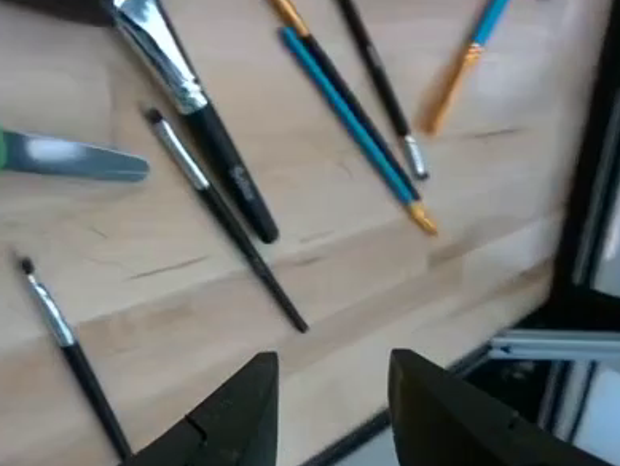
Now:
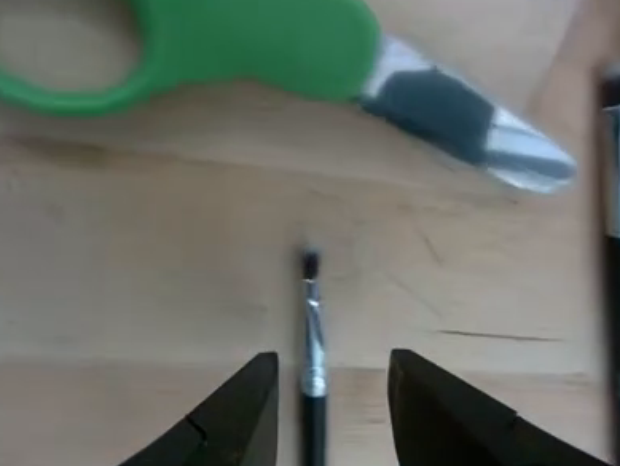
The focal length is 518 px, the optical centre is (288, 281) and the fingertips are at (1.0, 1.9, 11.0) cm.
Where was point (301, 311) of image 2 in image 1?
[34, 296]
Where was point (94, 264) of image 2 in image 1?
out of view
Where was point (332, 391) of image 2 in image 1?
[80, 339]
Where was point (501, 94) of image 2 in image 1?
[90, 138]
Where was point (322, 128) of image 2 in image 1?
out of view
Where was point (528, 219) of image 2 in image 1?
[148, 196]
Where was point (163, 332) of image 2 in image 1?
out of view
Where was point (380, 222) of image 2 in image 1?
[56, 228]
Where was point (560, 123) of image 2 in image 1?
[136, 140]
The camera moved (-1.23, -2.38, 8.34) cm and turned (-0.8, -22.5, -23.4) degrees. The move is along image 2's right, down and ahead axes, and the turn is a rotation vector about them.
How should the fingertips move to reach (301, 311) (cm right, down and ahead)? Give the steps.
Match in image 1: (34, 296)
Lens distortion: small
With the camera's turn undone = (34, 296) rotated by (0.8, 22.5, 23.4) degrees = (265, 234)
Parallax in y = 234 - 311 = -77 px
Pixels from centre = 234 - 281 = -47 px
Depth = (focal length * move down - pixels from centre * move ahead) / parallax = (518 * (-2.38) - (-47) * 8.34) / (-77) = (-1232.84 - (-391.98)) / (-77) = -840.86 / (-77) = 10.9 cm
Right of the camera = (x - centre x) * depth / focal length = (301 - 288) * 10.9 / 518 = 0.3 cm
Down from the camera = (y - centre y) * depth / focal length = (311 - 281) * 10.9 / 518 = 0.6 cm
Offset = (right, down, depth) - fingertips = (0.3, 0.6, 10.9) - (1.0, 1.9, 11.0) = (-0.7, -1.3, -0.1) cm
Is that point where the fingertips would close? maybe
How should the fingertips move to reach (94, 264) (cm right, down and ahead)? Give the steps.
Match in image 1: out of view, so can't triangulate
Estimated depth ~ 9.7 cm
Right of the camera = (x - centre x) * depth / focal length = (94 - 288) * 9.7 / 518 = -3.6 cm
Down from the camera = (y - centre y) * depth / focal length = (264 - 281) * 9.7 / 518 = -0.3 cm
Offset = (right, down, depth) - fingertips = (-3.6, -0.3, 9.7) - (1.0, 1.9, 11.0) = (-4.6, -2.2, -1.3) cm
Is that point where the fingertips would close? no
